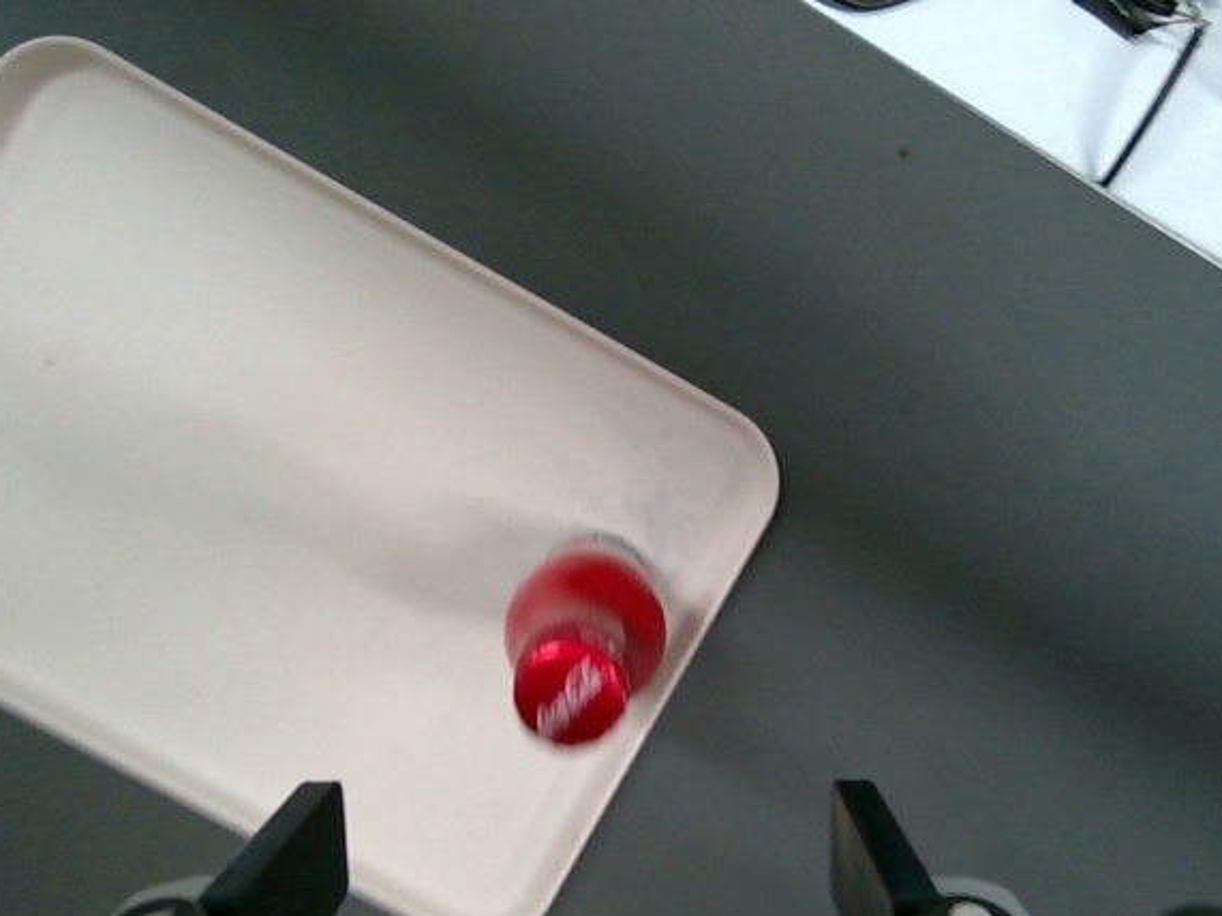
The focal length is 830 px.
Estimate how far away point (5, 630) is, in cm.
36.1
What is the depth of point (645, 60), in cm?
36.2
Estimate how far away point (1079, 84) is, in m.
0.377
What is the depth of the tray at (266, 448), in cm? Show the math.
Actual size ≈ 27.3 cm
Edge pixels: (112, 763), (416, 232)
Size in pixels = √((416 - 112)² + (763 - 232)²) = 612 px
Distance = focal length · actual size / size in pixels = 830 · 27.3 / 612 = 37.0 cm
